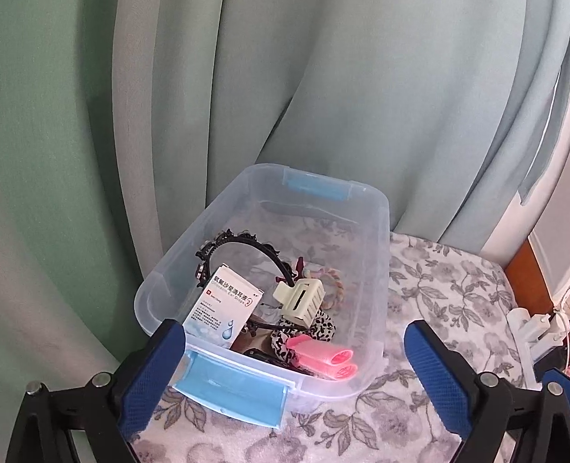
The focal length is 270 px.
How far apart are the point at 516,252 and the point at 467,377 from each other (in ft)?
2.022

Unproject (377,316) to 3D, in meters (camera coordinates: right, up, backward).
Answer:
(0.078, -0.071, -0.216)

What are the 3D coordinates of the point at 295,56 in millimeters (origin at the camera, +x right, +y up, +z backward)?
(13, 240, -321)

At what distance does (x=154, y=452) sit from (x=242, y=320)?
21.1 centimetres

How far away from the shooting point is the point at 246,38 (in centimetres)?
28.7

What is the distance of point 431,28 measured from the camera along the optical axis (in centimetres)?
24.1

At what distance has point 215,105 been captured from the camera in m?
0.339

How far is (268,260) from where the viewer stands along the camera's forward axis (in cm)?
47.4

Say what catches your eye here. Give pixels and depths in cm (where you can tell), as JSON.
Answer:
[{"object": "white medicine box", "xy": [225, 311], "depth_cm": 22.8}, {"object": "black headband", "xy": [245, 244]}, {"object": "floral blanket", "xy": [441, 291], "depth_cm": 44.6}, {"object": "clear plastic container", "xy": [377, 224]}]

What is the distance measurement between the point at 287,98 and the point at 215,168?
15.0 centimetres

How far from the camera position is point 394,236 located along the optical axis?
1.649ft

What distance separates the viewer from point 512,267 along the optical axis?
473 millimetres

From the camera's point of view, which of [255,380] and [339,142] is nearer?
[255,380]

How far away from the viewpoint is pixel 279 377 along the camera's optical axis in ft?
0.582

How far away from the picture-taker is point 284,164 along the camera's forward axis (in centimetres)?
42.5

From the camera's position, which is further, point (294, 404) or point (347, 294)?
point (347, 294)

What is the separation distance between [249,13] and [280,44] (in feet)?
0.205

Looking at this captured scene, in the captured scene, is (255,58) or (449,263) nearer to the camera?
(255,58)
